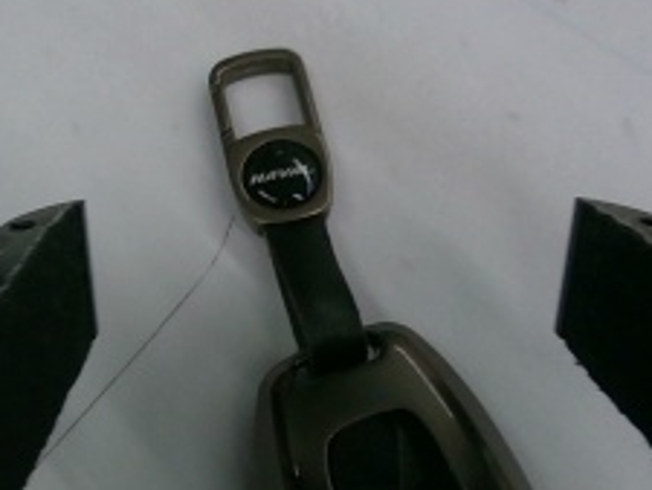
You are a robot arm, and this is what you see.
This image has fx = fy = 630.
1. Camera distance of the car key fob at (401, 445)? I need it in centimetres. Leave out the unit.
10.1
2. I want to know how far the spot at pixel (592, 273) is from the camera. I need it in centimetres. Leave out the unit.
9.1
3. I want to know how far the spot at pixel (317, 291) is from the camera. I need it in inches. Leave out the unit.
4.5
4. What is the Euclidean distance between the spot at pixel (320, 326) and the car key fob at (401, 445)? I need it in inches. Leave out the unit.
0.9
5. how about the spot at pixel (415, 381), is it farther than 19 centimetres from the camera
no
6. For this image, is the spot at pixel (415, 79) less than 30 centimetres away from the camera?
yes
